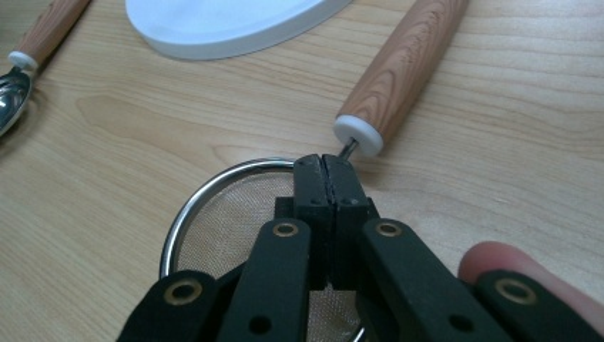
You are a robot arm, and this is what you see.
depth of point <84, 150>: 187 mm
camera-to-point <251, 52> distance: 185 mm
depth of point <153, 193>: 158 mm
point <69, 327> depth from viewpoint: 137 mm
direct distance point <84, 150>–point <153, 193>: 68 mm
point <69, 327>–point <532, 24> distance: 250 mm
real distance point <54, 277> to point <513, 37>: 247 mm
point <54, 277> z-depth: 151 mm
